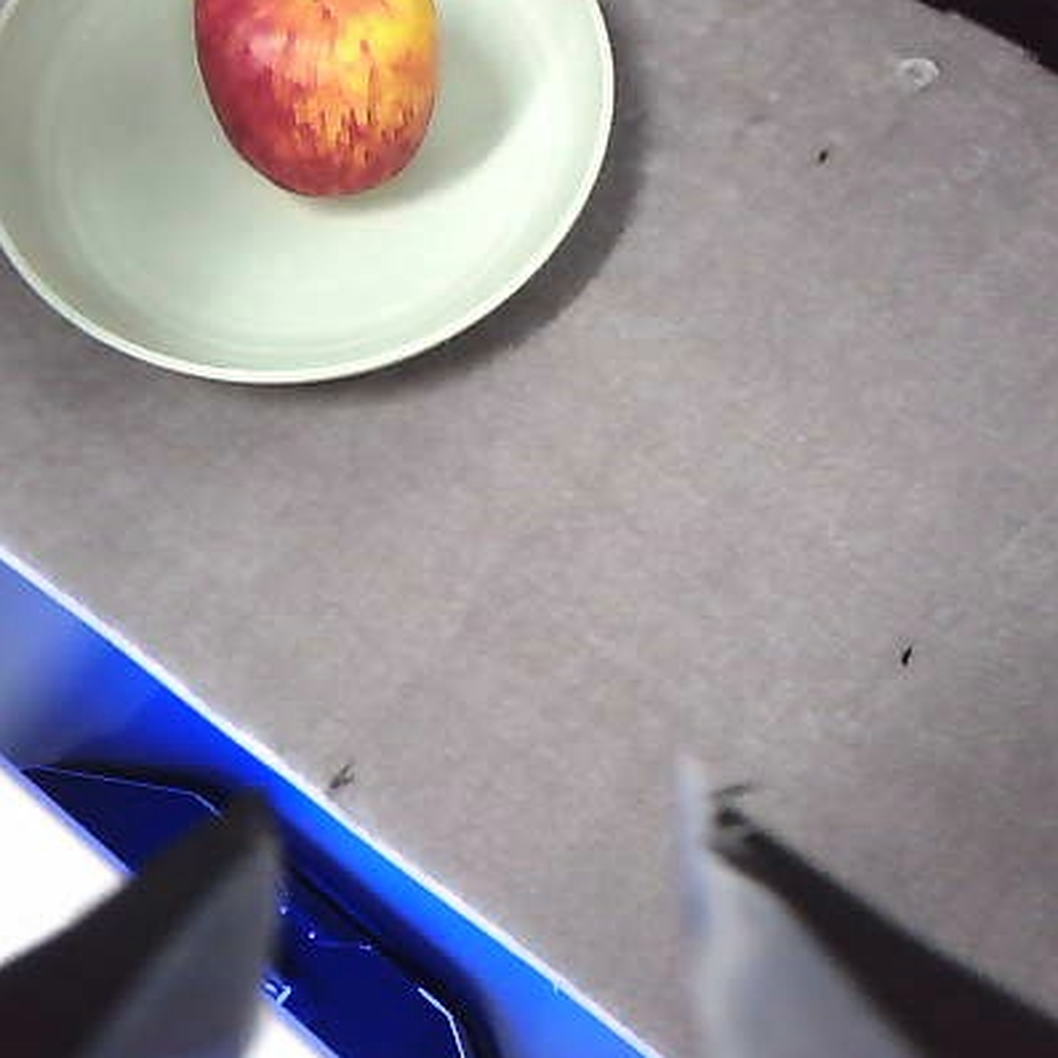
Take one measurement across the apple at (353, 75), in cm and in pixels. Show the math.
Physical size ≈ 6.6 cm
Opposite edges: (203, 75), (438, 75)
Size in pixels = 438 - 203 = 235 px
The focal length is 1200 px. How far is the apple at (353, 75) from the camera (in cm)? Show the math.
Depth = focal length · physical size / size in pixels = 1200 · 6.6 / 235 = 33.7 cm
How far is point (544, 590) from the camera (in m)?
0.351
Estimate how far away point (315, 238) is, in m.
0.383
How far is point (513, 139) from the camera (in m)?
0.388
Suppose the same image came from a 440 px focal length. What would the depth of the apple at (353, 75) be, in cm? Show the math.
Depth = focal length · physical size / size in pixels = 440 · 6.6 / 235 = 12.4 cm
